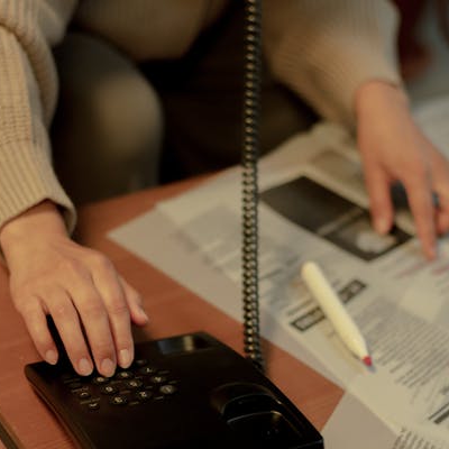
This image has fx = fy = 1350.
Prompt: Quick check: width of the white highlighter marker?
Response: 1.6 cm

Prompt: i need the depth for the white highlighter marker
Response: 109.6 cm

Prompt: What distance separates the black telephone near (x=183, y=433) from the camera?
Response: 90.4 cm

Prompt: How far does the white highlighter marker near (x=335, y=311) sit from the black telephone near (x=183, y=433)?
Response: 24.0 cm

